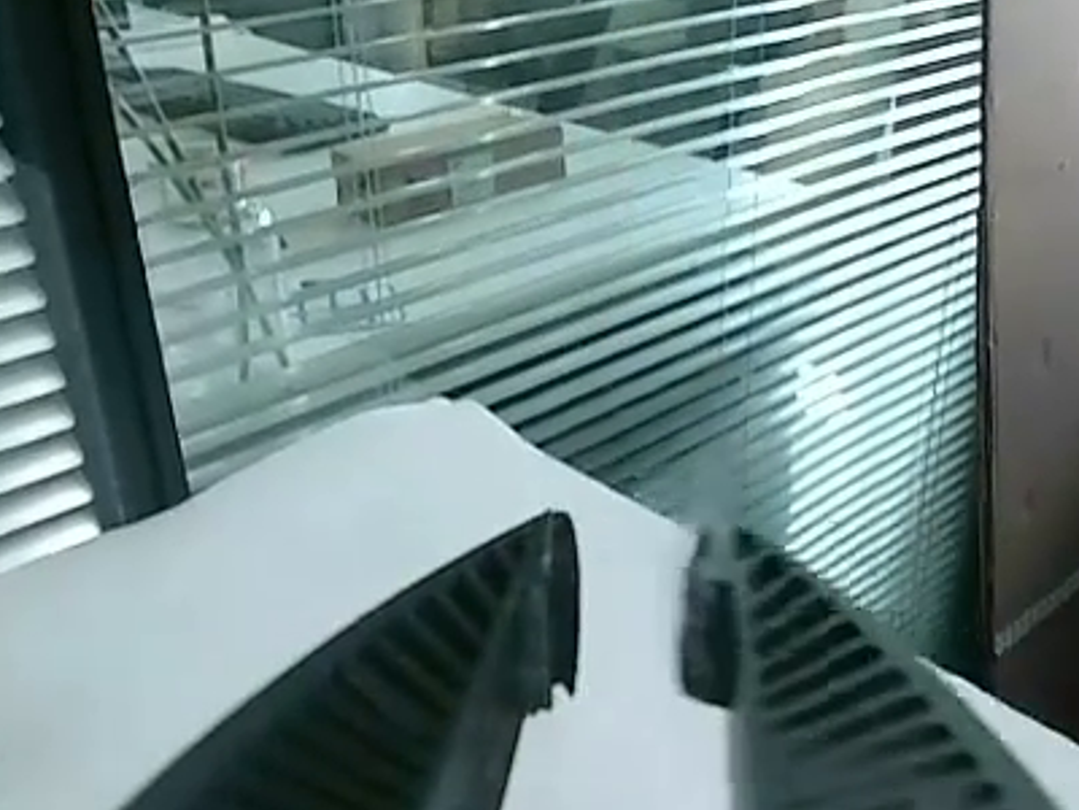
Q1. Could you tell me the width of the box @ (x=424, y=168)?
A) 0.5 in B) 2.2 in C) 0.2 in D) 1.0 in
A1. B)

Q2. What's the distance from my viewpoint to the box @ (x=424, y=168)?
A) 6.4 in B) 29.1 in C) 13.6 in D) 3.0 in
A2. B)

